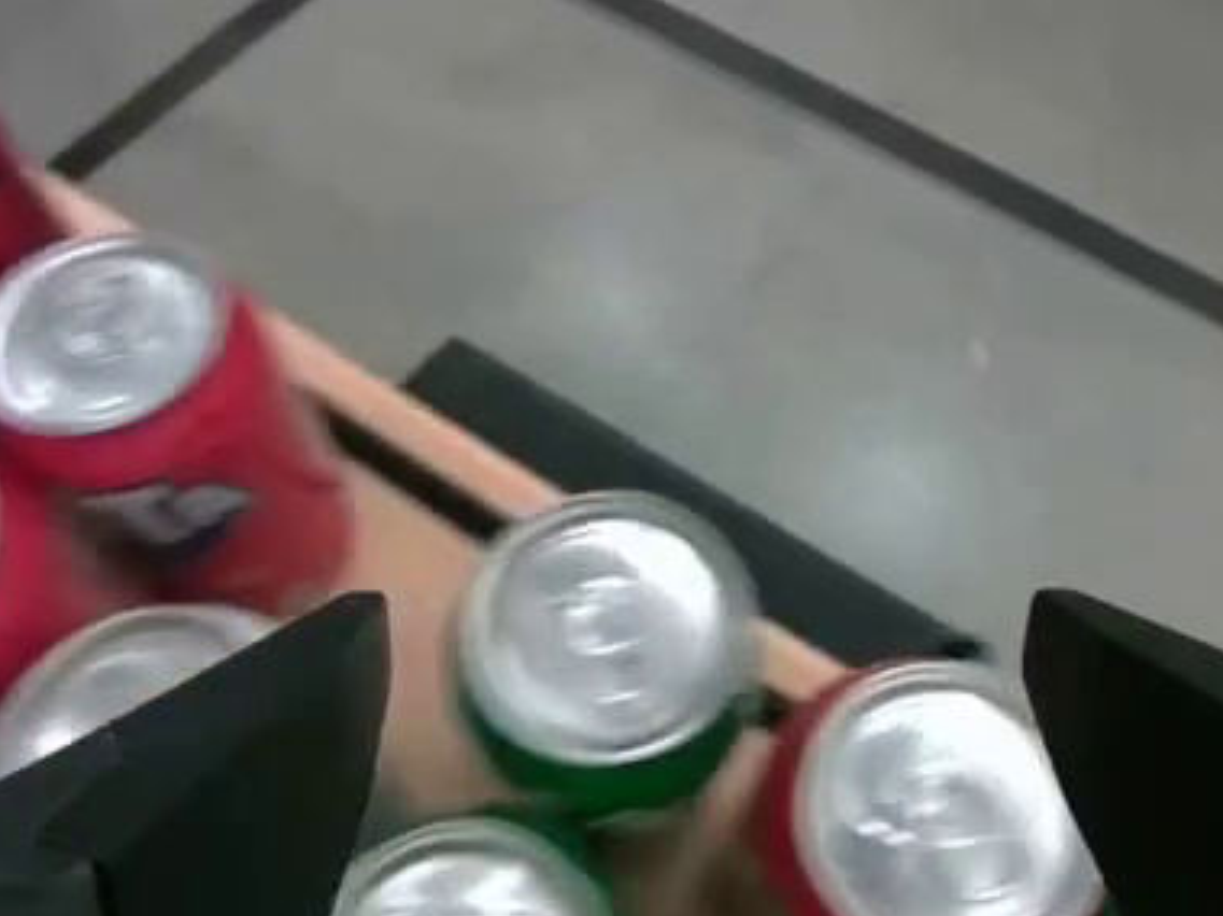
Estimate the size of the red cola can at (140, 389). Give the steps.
True span ≈ 12.3 cm
Edges: (10, 276), (342, 563)
Span in the image = sqrt((342 - 10)^2 + (563 - 276)^2) = 439 px
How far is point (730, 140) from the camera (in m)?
1.605
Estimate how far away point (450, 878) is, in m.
0.181
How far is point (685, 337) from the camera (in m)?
1.441
